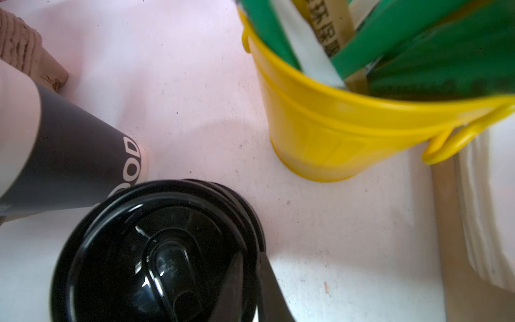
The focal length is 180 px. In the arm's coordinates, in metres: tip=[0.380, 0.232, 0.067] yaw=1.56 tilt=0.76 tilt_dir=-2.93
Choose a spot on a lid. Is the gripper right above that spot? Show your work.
Lid: pixel (142, 266)
Where the gripper would land: (250, 263)
Offset right in the picture ≈ -0.062 m
Offset up in the picture ≈ -0.005 m
Picture right, in the arm's axes = (cos(yaw), sin(yaw)) = (cos(1.56), sin(1.56)) = (0.011, 1.000)
Picture up, in the arm's axes = (-sin(yaw), cos(yaw)) = (-1.000, 0.011)
Move = offset right × picture right + offset up × picture up = -0.062 × (0.011, 1.000) + (-0.005) × (-1.000, 0.011) = (0.004, -0.062) m
Goal = tip + move = (0.380, 0.232) + (0.004, -0.062) = (0.384, 0.170) m
Distance to move = √(0.004² + (-0.062)²) = 0.062 m
Lined up (within 0.02 m)? 0.062 ≥ 0.02, so no
